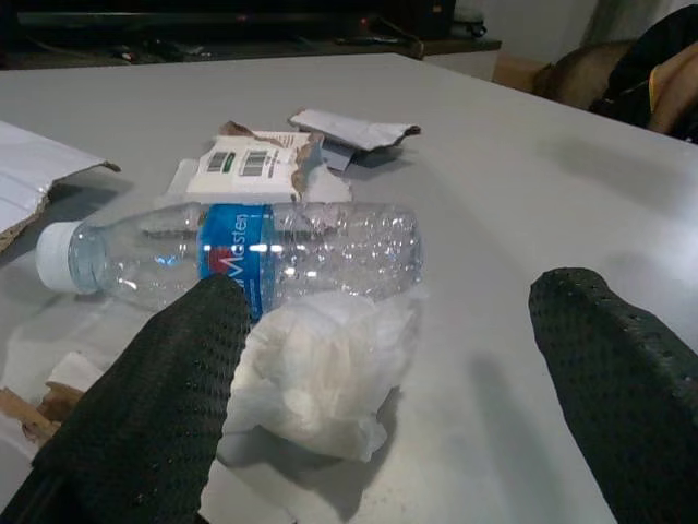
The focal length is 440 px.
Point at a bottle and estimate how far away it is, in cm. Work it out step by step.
Location: (285, 251)
Edges: (36, 262), (421, 262)
Span in pixels = 421 - 36 = 385 px
True span ≈ 16.0 cm
Distance from the camera = focal length * true span / span in pixels = 440 * 16.0 / 385 = 18.3 cm
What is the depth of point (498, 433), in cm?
16.1
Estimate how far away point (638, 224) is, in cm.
30.5
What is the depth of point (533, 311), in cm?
9.9
